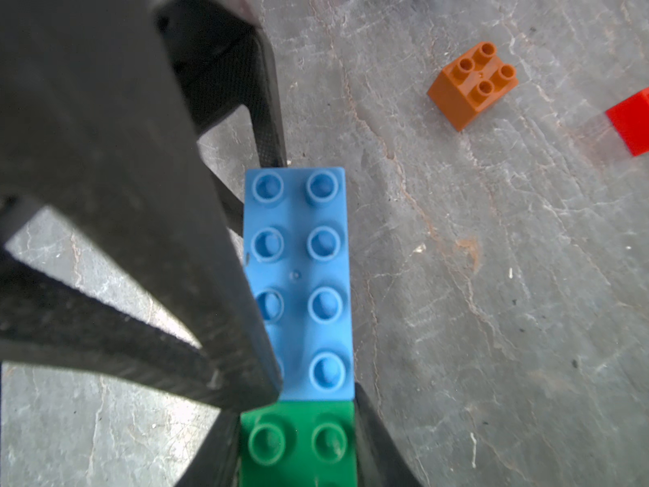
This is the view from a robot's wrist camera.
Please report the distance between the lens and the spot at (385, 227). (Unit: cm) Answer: 16.6 cm
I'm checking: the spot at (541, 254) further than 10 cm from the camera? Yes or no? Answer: yes
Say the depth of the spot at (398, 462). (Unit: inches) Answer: 2.6 in
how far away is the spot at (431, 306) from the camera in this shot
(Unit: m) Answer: 0.162 m
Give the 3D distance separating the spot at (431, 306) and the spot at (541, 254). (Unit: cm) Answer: 7.2 cm
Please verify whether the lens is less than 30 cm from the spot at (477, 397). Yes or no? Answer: yes
